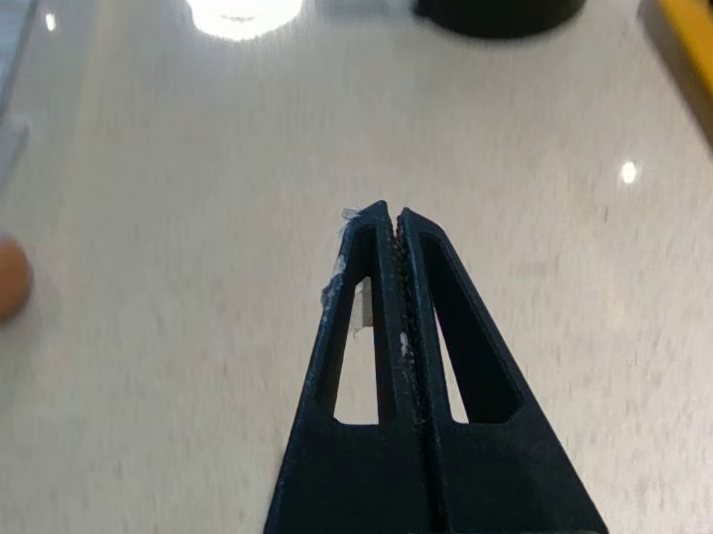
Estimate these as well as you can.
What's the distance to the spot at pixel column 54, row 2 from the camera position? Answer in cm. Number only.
56.0
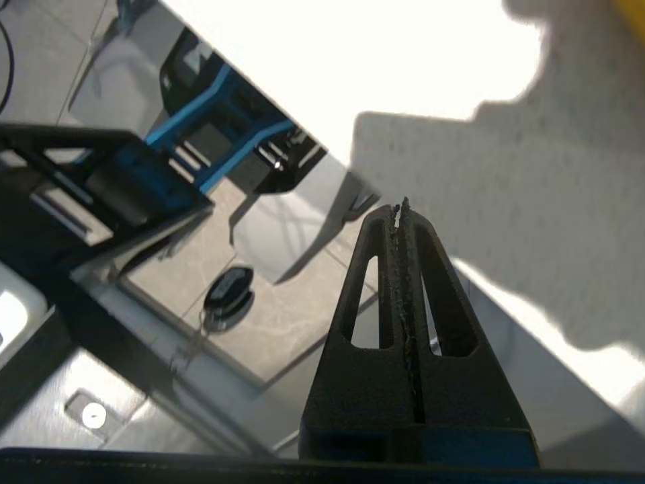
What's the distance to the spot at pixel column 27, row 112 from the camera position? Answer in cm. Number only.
111.7
